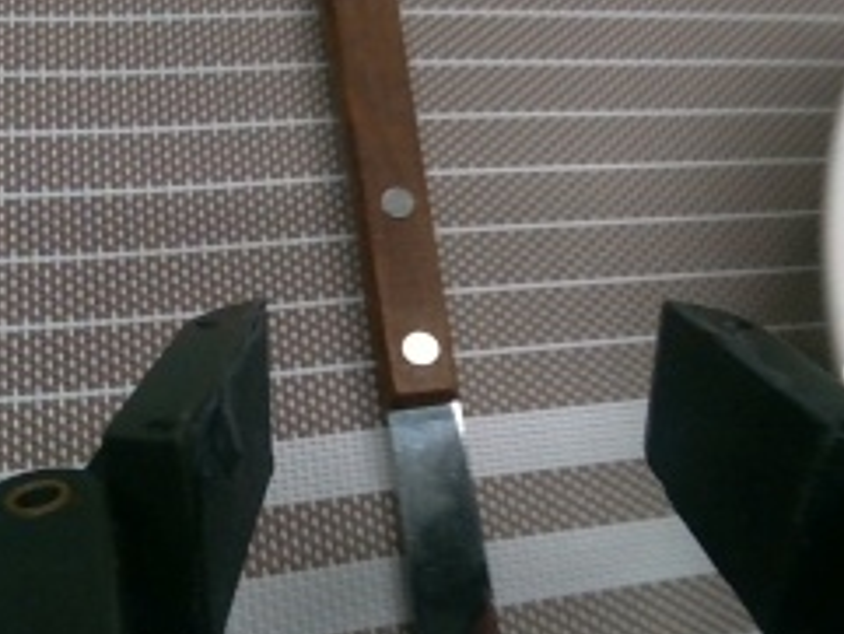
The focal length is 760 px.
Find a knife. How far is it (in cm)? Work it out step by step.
Position in the image: (453, 628)
Edges: (377, 353), (450, 342)
Size in pixels = √((450 - 377)² + (353 - 342)²) = 74 px
Physical size ≈ 1.3 cm
Depth = focal length · physical size / size in pixels = 760 · 1.3 / 74 = 13.4 cm
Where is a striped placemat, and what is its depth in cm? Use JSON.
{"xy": [635, 54], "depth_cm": 17.0}
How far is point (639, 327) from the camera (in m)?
0.15
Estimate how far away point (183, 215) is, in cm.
14.3
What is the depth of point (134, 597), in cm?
7.3
